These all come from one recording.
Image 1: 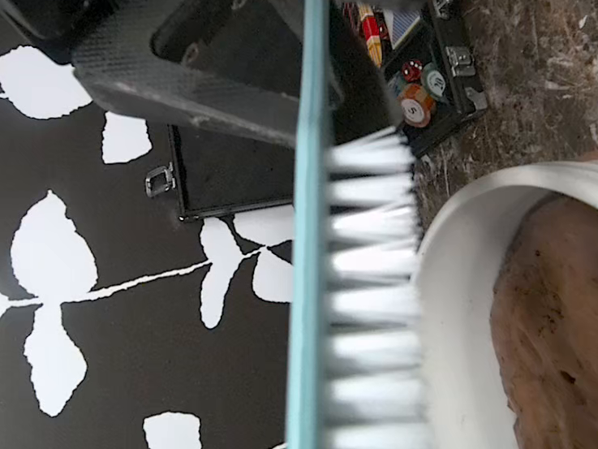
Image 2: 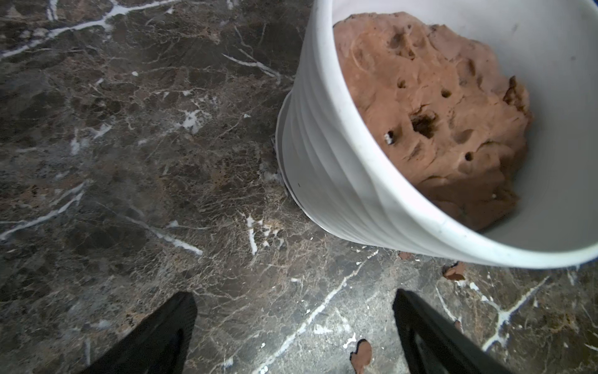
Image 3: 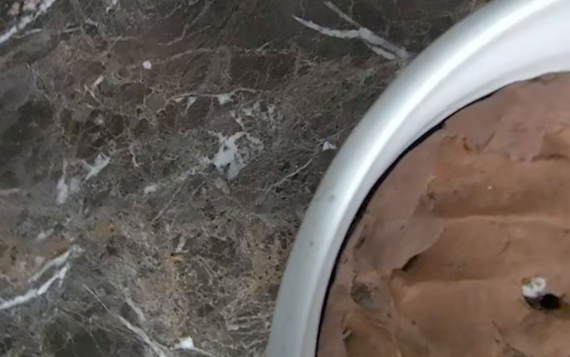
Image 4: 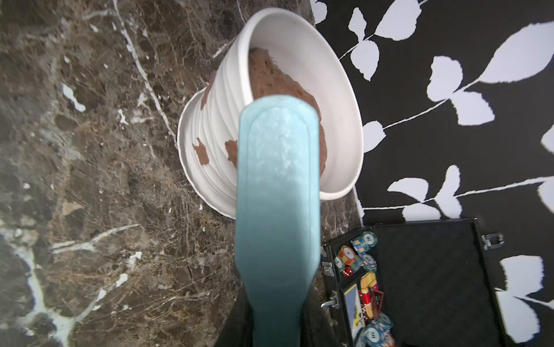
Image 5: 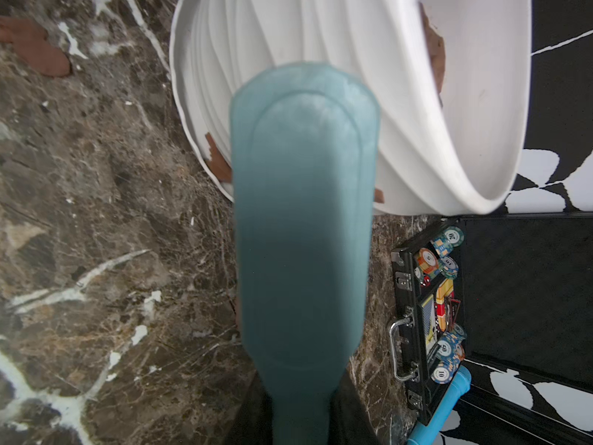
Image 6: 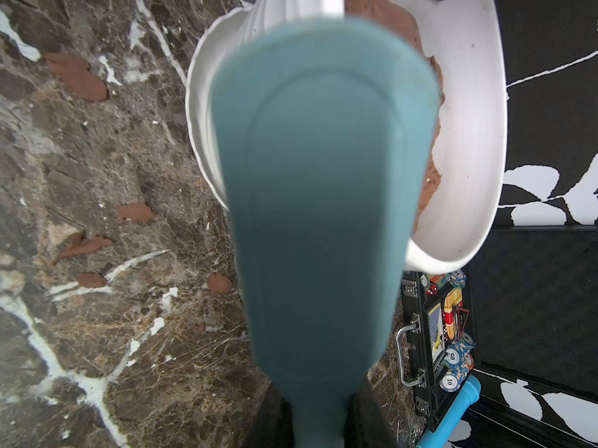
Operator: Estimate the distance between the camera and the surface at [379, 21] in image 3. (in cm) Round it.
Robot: About 28 cm
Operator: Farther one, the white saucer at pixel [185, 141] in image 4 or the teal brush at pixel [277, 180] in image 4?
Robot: The white saucer
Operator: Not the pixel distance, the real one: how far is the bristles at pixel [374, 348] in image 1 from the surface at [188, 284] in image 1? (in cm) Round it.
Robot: About 54 cm
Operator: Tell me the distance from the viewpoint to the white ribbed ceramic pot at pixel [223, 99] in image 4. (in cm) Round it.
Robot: About 17 cm
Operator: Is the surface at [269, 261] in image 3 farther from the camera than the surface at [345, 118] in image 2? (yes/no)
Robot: Yes
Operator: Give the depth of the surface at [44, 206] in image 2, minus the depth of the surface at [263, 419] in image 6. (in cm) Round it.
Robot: 14 cm
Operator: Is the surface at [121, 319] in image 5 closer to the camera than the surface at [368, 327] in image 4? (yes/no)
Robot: Yes
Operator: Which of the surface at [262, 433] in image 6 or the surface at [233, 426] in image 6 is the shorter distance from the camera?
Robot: The surface at [262, 433] in image 6
